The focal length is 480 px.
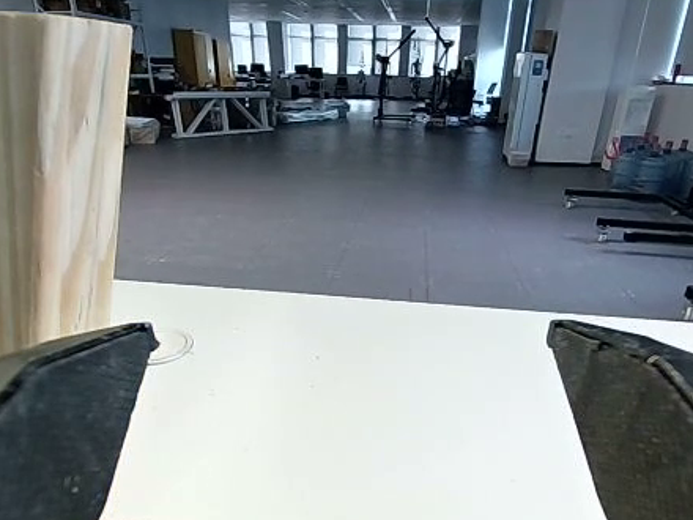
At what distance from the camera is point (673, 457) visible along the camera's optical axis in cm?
6.1

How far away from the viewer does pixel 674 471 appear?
0.061 meters

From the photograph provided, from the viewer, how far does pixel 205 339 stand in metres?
0.431

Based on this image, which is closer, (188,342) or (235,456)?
(235,456)

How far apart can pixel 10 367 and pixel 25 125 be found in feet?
0.237

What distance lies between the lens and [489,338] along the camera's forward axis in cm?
43.7

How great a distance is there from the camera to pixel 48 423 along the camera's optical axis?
61 millimetres

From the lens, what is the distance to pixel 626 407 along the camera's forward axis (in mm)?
72

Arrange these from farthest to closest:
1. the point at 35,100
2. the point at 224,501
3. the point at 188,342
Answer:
the point at 188,342
the point at 224,501
the point at 35,100

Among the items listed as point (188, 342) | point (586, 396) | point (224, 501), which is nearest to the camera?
point (586, 396)

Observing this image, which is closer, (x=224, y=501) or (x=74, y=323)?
(x=74, y=323)

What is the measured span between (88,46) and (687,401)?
13.7cm

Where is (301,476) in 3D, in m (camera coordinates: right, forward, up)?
(-0.027, 0.277, -0.131)

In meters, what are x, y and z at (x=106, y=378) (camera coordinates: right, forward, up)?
(-0.039, 0.076, -0.019)

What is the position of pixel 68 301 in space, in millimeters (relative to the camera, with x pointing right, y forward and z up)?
(-77, 131, -12)

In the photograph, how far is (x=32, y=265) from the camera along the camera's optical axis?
11.9 cm

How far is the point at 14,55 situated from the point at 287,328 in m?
0.363

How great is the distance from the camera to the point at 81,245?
0.132 m

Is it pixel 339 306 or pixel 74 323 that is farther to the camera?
pixel 339 306

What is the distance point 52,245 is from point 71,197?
1.3 cm

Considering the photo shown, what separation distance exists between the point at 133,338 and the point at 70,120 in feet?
0.208

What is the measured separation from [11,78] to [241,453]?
249 mm

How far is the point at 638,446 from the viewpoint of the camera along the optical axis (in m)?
0.068
